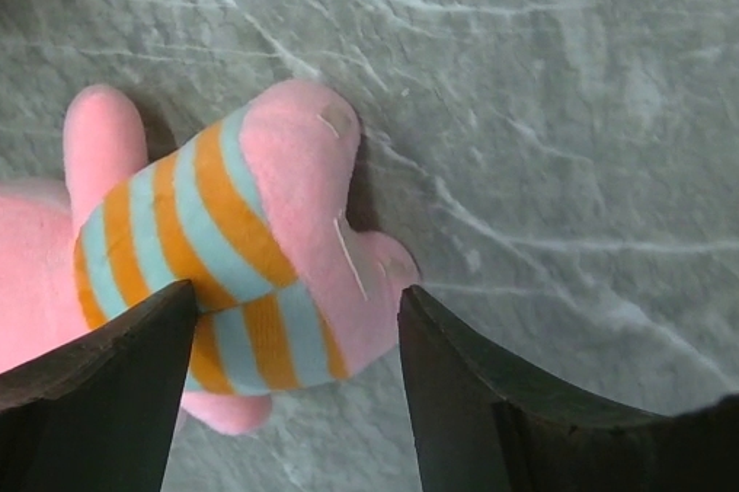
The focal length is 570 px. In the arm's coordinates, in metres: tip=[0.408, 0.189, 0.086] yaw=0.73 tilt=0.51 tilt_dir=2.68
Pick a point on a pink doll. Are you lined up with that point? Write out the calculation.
Pink doll: pixel (13, 267)
Spot straight below the gripper: (293, 295)
Offset right in the picture ≈ -0.090 m
Offset up in the picture ≈ -0.005 m (as if seen from straight overhead; perspective puts the point's pixel above the landing spot)
Picture right, in the arm's axes = (cos(yaw), sin(yaw)) = (cos(0.73), sin(0.73)) = (0.745, 0.667)
Picture up, in the arm's axes = (-sin(yaw), cos(yaw)) = (-0.667, 0.745)
Move = offset right × picture right + offset up × picture up = -0.090 × (0.745, 0.667) + (-0.005) × (-0.667, 0.745) = (-0.064, -0.064) m
New position = tip + move = (0.408, 0.189) + (-0.064, -0.064) = (0.344, 0.125) m
Length of the move = √((-0.064)² + (-0.064)²) = 0.091 m
Lined up (within 0.02 m)? 0.091 ≥ 0.02, so no
